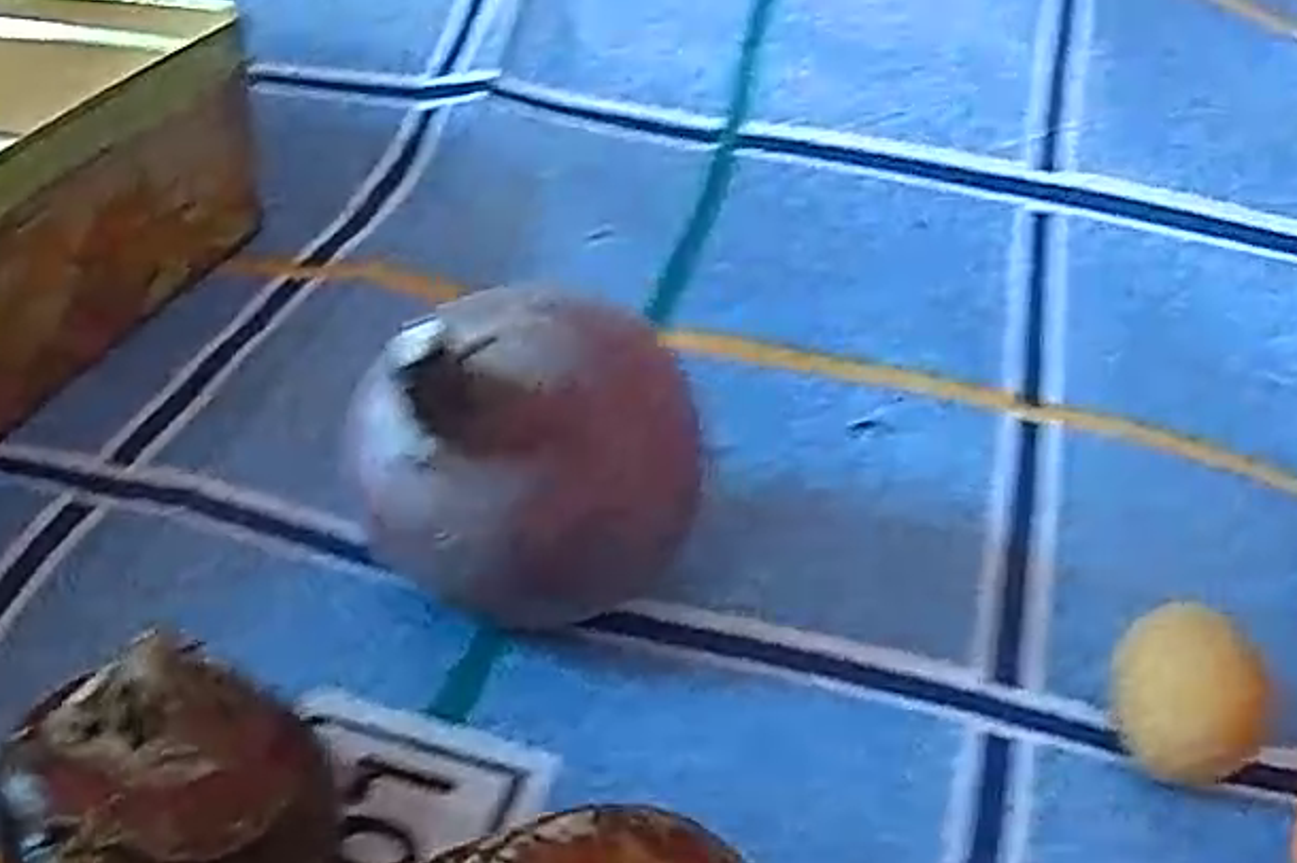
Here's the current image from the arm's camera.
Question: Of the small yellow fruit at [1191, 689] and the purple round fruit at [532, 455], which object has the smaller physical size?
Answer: The small yellow fruit.

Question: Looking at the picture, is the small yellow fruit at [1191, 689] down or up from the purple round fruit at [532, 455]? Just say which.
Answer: Down.

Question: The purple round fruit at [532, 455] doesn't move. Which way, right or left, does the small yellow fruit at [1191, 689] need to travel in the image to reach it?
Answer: Left.

